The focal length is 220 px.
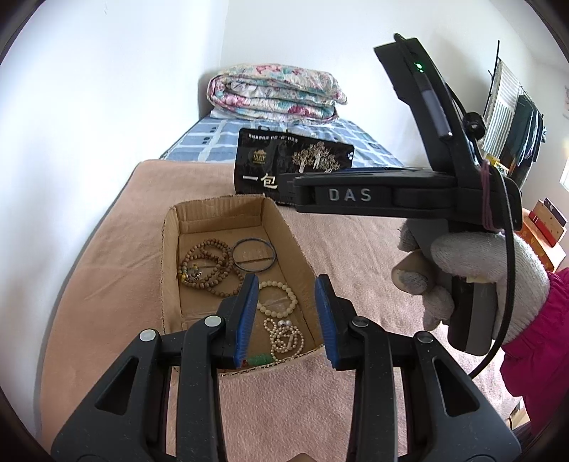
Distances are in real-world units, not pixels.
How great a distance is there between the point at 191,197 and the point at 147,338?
417mm

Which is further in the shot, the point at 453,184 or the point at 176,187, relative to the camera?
the point at 176,187

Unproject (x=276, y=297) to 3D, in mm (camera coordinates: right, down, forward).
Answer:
(-12, 99, 287)

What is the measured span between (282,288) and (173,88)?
772 millimetres

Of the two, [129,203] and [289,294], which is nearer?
[289,294]

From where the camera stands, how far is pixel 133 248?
305mm

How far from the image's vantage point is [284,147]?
40.9 cm

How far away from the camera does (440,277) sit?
11.8cm

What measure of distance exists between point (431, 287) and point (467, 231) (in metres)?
0.055

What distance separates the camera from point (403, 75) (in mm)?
83

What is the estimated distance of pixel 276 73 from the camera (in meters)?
0.900

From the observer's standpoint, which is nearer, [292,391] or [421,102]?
[421,102]

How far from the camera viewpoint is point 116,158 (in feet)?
1.238

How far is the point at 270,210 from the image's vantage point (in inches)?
14.15

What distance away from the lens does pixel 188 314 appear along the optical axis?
0.798ft

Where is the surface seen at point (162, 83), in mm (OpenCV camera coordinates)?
(-393, -451, 515)

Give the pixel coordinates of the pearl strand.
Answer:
(284, 338)

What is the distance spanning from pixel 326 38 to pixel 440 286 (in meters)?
1.701
